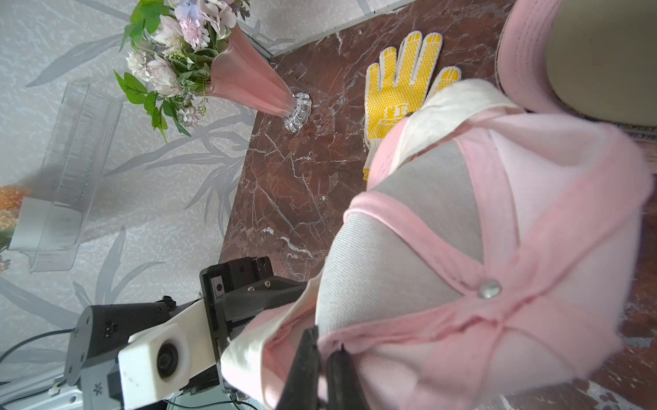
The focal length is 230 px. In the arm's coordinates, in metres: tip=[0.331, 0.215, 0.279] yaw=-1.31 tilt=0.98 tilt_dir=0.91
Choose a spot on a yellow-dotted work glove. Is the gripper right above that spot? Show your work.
Yellow-dotted work glove: at (398, 80)
Spot straight below the gripper: (466, 295)
Gap right in the image ≈ -0.053 m
Gap up in the image ≈ 0.318 m
Image right, in the arm's axes = (cos(yaw), sin(yaw)) = (cos(-1.31), sin(-1.31)) = (0.258, -0.966)
Image up, in the arm's axes = (-sin(yaw), cos(yaw)) = (0.966, 0.258)
Move = gap right · image right + gap up · image up = -0.053 · (0.258, -0.966) + 0.318 · (0.966, 0.258) = (0.294, 0.133) m
New position = tip + move = (0.331, 0.215) + (0.294, 0.133) = (0.625, 0.348) m
Distance to move = √(0.294² + 0.133²) = 0.323 m
Lined up (within 0.02 m)? 0.323 ≥ 0.02, so no
